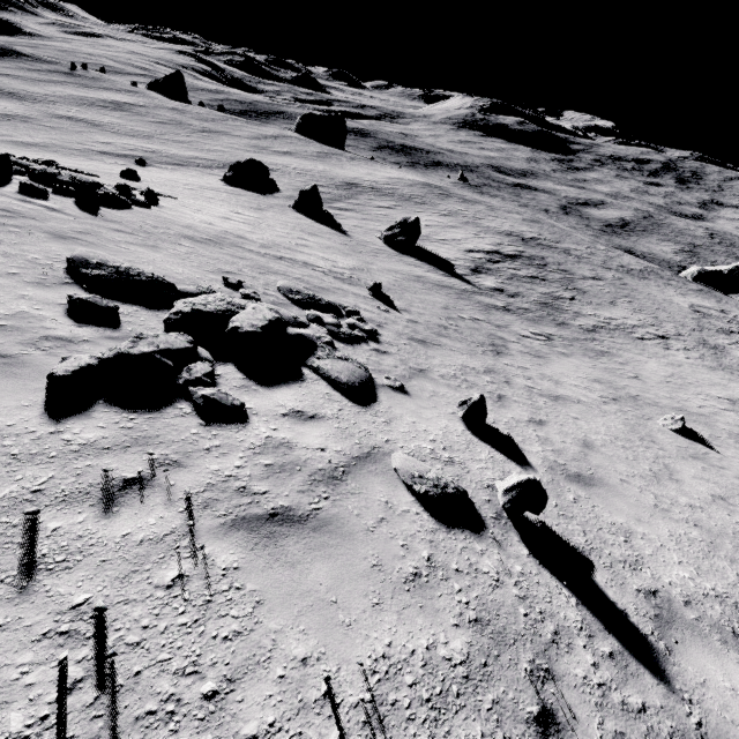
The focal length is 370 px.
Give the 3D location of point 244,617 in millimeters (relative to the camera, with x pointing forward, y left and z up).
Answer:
(2824, 958, -1893)

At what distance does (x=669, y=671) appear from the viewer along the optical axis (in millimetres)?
3900

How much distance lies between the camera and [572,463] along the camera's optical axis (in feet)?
24.4

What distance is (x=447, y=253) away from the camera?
27797 millimetres

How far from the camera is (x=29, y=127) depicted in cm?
4106

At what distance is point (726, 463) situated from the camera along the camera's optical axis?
408 inches

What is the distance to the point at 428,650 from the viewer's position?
3.14 m

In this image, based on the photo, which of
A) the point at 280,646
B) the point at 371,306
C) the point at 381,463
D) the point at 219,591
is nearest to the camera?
the point at 280,646

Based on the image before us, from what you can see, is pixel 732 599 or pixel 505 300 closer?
pixel 732 599

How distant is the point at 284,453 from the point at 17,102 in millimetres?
79968

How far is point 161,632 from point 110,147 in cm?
5370

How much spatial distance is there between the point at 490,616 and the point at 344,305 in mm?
9337

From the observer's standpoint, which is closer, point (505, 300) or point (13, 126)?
point (505, 300)

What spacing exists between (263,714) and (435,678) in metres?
1.37

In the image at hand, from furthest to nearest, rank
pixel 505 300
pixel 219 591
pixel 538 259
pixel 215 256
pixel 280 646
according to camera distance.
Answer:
pixel 538 259, pixel 505 300, pixel 215 256, pixel 219 591, pixel 280 646

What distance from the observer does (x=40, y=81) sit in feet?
238

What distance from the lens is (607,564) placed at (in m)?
5.09

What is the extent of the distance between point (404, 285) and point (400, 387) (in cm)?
1116

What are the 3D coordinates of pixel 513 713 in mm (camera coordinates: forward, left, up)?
(2971, -1156, -2762)

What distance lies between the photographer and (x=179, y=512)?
11.3ft

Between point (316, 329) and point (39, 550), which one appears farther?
point (316, 329)

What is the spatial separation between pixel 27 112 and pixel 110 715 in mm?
71976

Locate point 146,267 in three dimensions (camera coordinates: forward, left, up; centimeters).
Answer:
(873, 528, 241)
